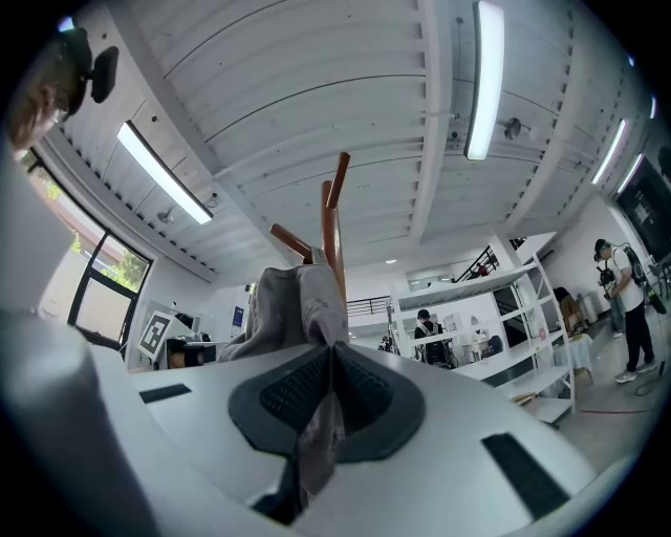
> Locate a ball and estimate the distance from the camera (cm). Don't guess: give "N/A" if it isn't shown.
N/A
> Give me the depth of the pole near (x=333, y=226). Tell me briefly. Don't guess: give "N/A" if it isn't shown.
It's roughly 25 cm from the lens.
